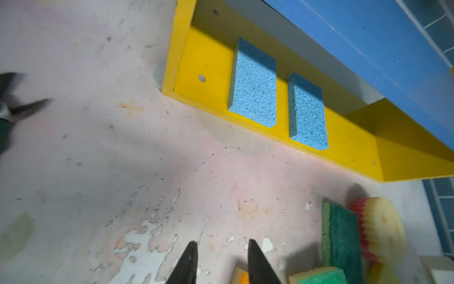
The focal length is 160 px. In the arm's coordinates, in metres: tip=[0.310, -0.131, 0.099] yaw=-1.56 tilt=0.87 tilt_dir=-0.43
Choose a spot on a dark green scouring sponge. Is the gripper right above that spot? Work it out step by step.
Dark green scouring sponge: pixel (341, 236)
Spot straight below the gripper: (180, 230)
Error right in the picture ≈ 0.251 m
Error up in the picture ≈ -0.020 m
Picture right, in the arm's axes = (cos(yaw), sin(yaw)) = (cos(-1.56), sin(-1.56)) = (0.011, -1.000)
Picture up, in the arm's axes = (-sin(yaw), cos(yaw)) = (1.000, 0.011)
Move = error right * picture right + error up * picture up = 0.251 * (0.011, -1.000) + (-0.020) * (1.000, 0.011) = (-0.017, -0.251) m
Target = tip + move = (0.310, -0.131) + (-0.017, -0.251) = (0.293, -0.382) m
Length of the move = sqrt((-0.017)^2 + (-0.251)^2) = 0.252 m
Lined up (within 0.02 m)? 0.252 >= 0.02, so no
